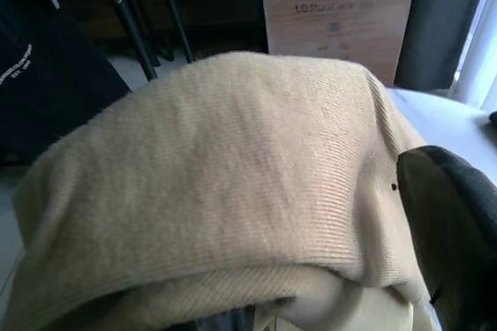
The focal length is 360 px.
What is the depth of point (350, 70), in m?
0.11
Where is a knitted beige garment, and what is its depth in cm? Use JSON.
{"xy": [230, 185], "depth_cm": 6.0}
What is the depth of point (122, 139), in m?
0.06
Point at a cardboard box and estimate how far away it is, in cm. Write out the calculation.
Pixel: (338, 18)
Edge pixels: (267, 31), (403, 31)
Span in the image = 403 - 267 = 136 px
True span ~ 35.8 cm
Depth = focal length * true span / span in the image = 360 * 35.8 / 136 = 94.8 cm
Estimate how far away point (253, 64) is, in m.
0.07
